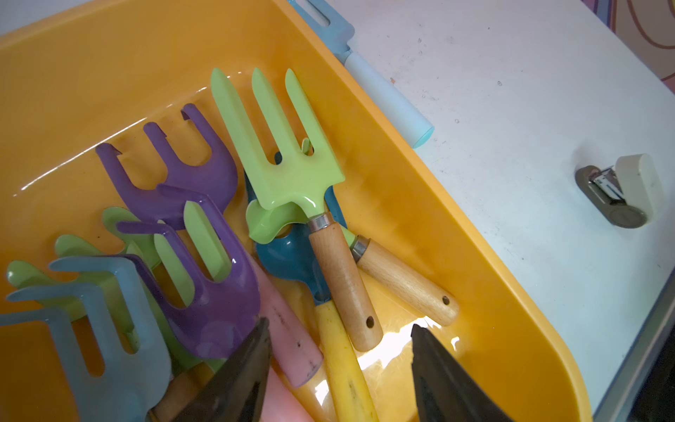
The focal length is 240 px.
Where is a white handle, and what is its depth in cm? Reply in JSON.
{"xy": [413, 126], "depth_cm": 22.9}
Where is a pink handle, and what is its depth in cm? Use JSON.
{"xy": [299, 356], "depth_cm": 14.3}
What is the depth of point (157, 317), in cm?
13.5
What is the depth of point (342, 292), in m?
0.151
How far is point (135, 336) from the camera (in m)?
0.141
